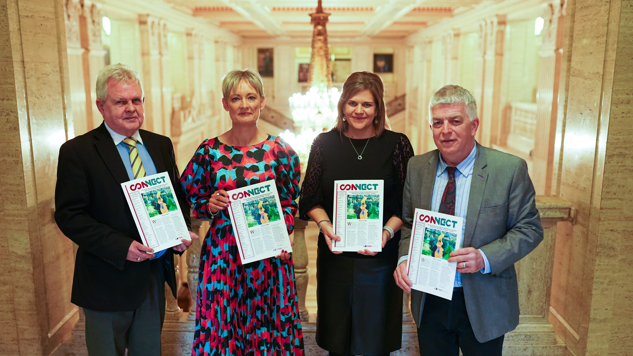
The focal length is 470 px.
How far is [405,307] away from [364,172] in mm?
1312

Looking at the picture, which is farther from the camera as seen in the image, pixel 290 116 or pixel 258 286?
pixel 290 116

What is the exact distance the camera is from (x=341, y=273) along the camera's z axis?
2.50 meters

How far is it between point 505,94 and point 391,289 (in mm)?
10873

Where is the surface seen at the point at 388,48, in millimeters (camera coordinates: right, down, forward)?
(3934, -7056, 25901)

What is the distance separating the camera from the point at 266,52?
84.1 ft

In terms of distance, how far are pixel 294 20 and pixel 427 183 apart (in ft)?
53.9

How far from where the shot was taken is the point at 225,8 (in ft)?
46.1

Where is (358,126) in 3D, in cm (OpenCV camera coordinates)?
(21, -26, 240)

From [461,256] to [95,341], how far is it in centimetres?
178

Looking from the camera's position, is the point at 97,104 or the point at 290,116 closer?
the point at 97,104

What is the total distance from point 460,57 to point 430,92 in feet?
8.27

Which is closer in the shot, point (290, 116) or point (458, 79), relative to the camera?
point (458, 79)

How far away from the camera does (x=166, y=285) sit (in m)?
3.69

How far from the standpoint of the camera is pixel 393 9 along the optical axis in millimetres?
13567

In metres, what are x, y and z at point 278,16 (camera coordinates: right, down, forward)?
(-1.32, -5.55, 16.34)

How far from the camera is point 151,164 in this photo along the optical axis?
236cm

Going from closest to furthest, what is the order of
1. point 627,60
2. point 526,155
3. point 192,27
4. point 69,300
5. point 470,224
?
point 470,224 < point 627,60 < point 69,300 < point 526,155 < point 192,27

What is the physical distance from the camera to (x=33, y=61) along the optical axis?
3080 mm

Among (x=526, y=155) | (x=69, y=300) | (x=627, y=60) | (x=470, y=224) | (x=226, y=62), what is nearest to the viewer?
(x=470, y=224)

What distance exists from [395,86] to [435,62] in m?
7.79

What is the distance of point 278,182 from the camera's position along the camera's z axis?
248 centimetres

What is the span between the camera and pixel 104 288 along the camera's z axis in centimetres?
227
